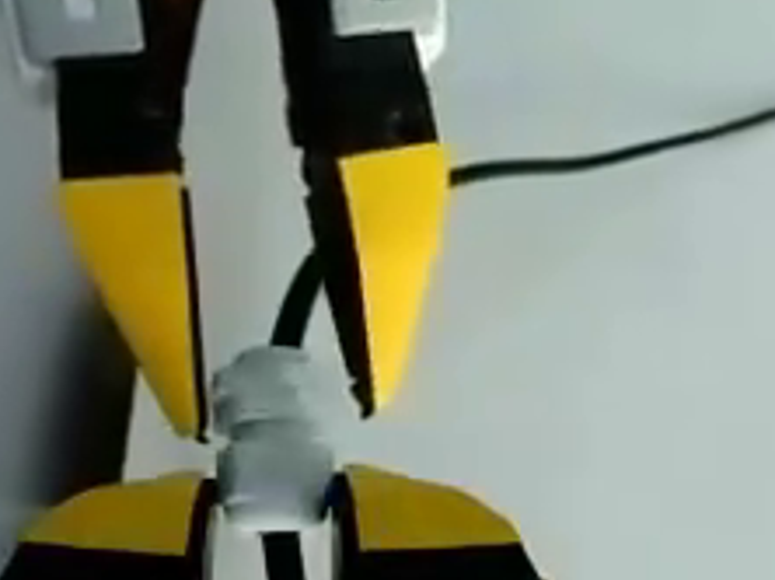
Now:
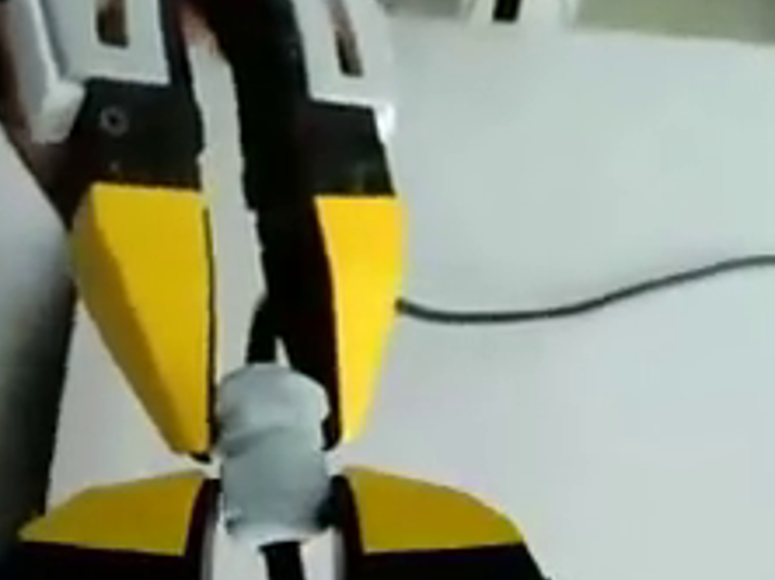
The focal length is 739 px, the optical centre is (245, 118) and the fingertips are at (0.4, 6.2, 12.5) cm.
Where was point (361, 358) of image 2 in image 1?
[390, 327]
